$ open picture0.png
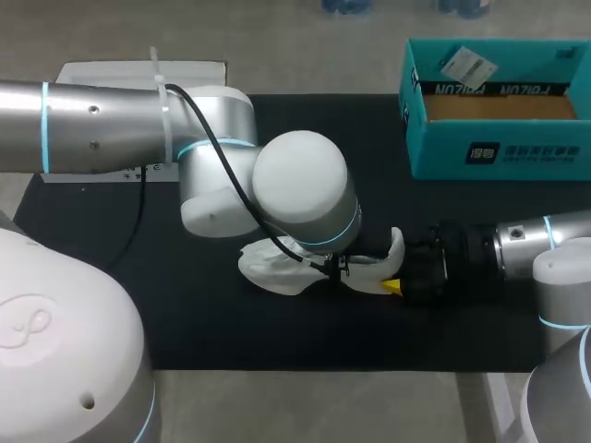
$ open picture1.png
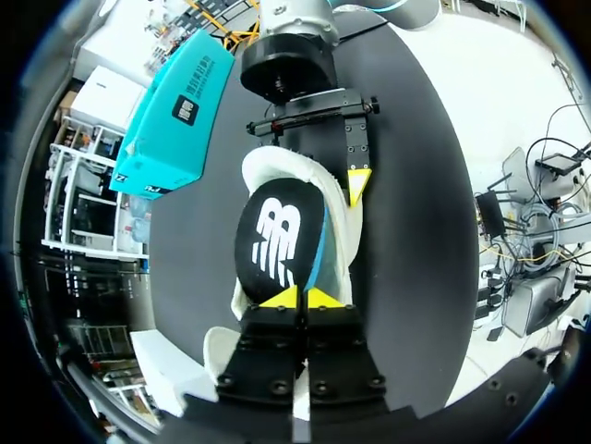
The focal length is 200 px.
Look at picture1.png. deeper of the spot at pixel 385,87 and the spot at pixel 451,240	The spot at pixel 385,87
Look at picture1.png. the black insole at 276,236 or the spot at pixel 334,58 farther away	The spot at pixel 334,58
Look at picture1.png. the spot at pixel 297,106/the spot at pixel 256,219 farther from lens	The spot at pixel 297,106
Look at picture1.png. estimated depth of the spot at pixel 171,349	32.1 centimetres
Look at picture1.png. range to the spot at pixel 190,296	31.9 centimetres
